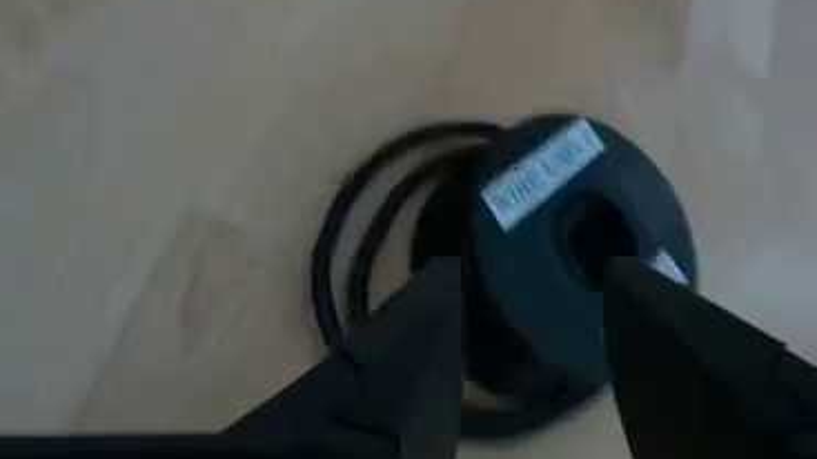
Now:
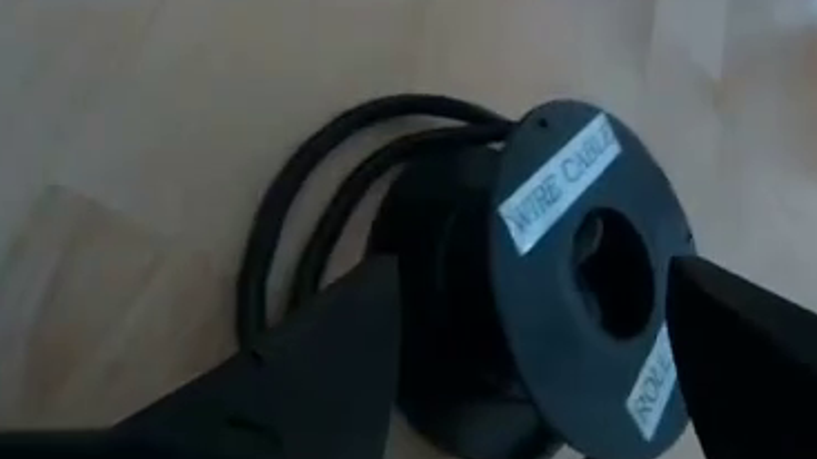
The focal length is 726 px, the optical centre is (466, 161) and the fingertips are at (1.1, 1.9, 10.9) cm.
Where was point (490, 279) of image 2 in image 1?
[477, 248]
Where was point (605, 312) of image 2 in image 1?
[587, 274]
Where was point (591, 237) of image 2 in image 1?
[574, 216]
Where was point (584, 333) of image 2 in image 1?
[565, 287]
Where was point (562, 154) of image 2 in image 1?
[542, 154]
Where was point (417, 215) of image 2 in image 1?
[444, 210]
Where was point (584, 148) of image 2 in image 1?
[565, 148]
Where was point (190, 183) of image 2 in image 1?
[277, 200]
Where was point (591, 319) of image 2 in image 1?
[575, 279]
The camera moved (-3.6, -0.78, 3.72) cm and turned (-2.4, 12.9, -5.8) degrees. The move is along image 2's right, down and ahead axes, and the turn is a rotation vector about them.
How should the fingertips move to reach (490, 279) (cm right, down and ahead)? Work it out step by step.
Match in image 1: (477, 248)
Lens distortion: small
Without the rotation = (477, 248) rotated by (2.4, -12.9, 5.8) degrees = (304, 211)
Shift in x = 304 - 490 = -186 px
Pixels from centre = 304 - 466 = -162 px
Depth = (focal length * move right - pixels from centre * move ahead) / shift = (726 * (-3.6) - (-162) * 3.72) / (-186) = (-2613.6 - (-602.64)) / (-186) = -2010.96 / (-186) = 10.8 cm
Right of the camera = (x - centre x) * depth / focal length = (490 - 466) * 10.8 / 726 = 0.4 cm
Down from the camera = (y - centre y) * depth / focal length = (279 - 161) * 10.8 / 726 = 1.8 cm
From the fingertips = (right, down, depth) - fingertips = (0.4, 1.8, 10.8) - (1.1, 1.9, 10.9) = (-0.7, -0.1, -0.1) cm
Between the fingers? yes
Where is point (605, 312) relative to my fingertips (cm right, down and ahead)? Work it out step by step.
Match in image 1: (587, 274)
Lens distortion: small
Without the rotation = (587, 274) rotated by (2.4, -12.9, 5.8) degrees = (412, 245)
Shift in x = 412 - 605 = -193 px
Pixels from centre = 412 - 466 = -54 px
Depth = (focal length * move right - pixels from centre * move ahead) / shift = (726 * (-3.6) - (-54) * 3.72) / (-193) = (-2613.6 - (-200.88)) / (-193) = -2412.72 / (-193) = 12.5 cm
Right of the camera = (x - centre x) * depth / focal length = (605 - 466) * 12.5 / 726 = 2.4 cm
Down from the camera = (y - centre y) * depth / focal length = (312 - 161) * 12.5 / 726 = 2.6 cm
From the fingertips = (right, down, depth) - fingertips = (2.4, 2.6, 12.5) - (1.1, 1.9, 10.9) = (1.3, 0.7, 1.6) cm
Between the fingers? maybe
